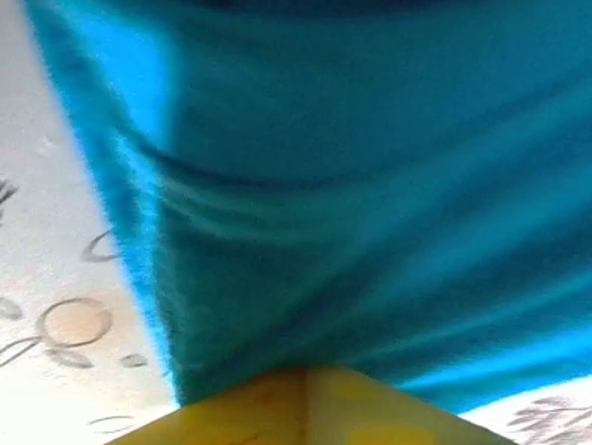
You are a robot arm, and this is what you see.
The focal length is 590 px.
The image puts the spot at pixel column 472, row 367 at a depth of 11.3 cm.
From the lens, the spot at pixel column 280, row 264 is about 8.7 cm away.
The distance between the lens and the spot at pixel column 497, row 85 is 8.2 cm.
